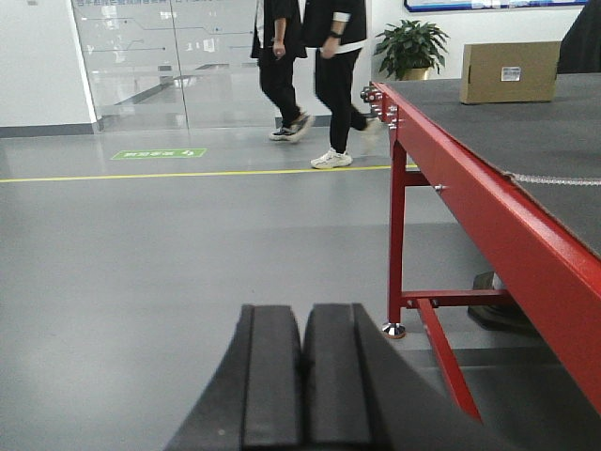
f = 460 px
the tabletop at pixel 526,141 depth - 87.4 cm
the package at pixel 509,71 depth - 125.2 cm
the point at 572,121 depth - 102.0 cm
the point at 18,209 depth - 277.1 cm
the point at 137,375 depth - 143.9 cm
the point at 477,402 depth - 129.0 cm
